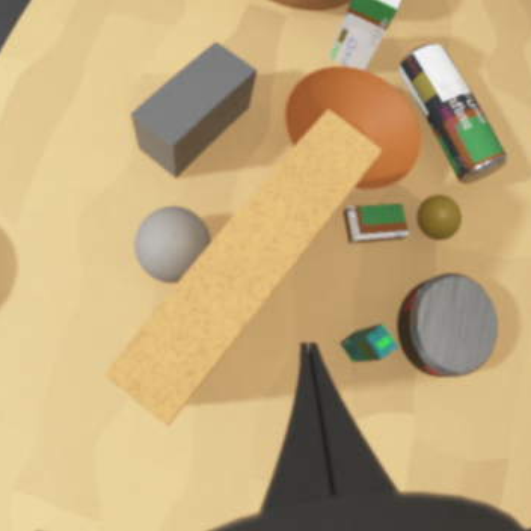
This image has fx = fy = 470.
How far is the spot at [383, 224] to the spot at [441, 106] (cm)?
12.6 cm
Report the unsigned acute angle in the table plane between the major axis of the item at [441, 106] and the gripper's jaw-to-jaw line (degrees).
67°
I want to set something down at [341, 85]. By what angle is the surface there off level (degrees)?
42°
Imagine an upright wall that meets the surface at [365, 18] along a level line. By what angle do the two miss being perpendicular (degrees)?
90°
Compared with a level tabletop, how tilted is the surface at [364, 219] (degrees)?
0°
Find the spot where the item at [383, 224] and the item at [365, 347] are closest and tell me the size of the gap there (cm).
7.3 cm
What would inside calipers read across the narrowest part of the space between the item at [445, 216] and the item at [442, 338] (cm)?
3.2 cm
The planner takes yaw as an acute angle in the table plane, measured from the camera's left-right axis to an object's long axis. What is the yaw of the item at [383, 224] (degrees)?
8°
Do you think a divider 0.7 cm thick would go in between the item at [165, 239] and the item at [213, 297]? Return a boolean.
True
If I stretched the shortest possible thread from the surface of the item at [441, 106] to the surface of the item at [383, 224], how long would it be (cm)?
6.6 cm
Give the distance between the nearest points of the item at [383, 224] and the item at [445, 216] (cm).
1.1 cm
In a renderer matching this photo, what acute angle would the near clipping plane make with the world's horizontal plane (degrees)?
16°
